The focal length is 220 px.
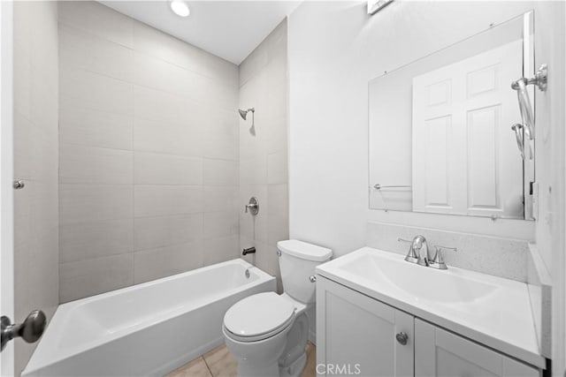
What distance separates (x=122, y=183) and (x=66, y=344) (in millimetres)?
1071

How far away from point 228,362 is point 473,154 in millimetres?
1843

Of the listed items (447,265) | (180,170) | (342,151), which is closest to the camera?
(447,265)

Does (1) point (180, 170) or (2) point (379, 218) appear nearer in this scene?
(2) point (379, 218)

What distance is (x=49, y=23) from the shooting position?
133 centimetres

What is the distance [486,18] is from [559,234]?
1002 mm

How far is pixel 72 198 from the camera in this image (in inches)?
60.4

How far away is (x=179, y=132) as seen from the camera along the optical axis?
2004mm

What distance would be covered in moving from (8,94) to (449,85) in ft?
4.84

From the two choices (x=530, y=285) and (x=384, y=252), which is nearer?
(x=530, y=285)

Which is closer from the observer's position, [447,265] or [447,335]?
[447,335]

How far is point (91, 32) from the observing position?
161 centimetres

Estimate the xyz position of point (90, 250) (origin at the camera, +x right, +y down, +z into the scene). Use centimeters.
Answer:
(-143, 46, 160)

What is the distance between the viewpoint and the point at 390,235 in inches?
45.0

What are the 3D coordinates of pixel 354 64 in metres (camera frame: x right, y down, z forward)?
(0.44, -0.77, 1.34)

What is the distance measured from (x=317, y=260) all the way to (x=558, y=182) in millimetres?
1118

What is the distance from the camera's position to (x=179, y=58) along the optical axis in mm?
2012

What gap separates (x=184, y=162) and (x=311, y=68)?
54.5 inches

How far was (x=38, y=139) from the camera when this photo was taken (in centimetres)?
115

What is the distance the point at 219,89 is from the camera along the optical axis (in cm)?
227

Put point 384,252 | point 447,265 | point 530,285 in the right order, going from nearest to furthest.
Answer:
point 530,285, point 447,265, point 384,252

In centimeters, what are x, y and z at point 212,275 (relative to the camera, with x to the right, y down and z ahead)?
(-70, 87, 214)

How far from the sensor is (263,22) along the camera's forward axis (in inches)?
72.7
